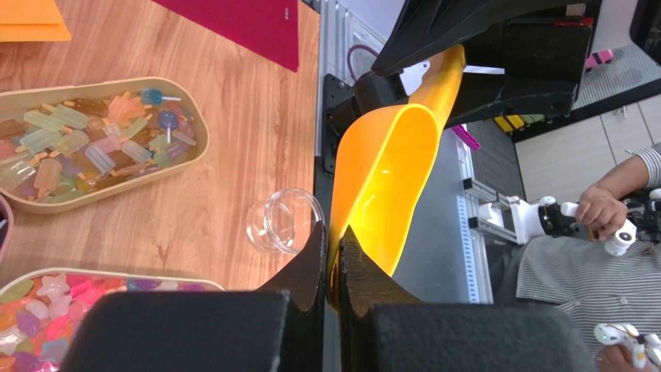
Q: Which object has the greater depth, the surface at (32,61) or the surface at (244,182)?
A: It would be the surface at (244,182).
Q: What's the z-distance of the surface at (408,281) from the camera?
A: Its depth is about 63.4 centimetres.
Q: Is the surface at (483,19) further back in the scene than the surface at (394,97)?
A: no
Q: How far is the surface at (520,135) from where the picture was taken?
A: About 388.3 centimetres.
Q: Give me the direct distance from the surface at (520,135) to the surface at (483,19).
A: Looks like 427.7 centimetres.
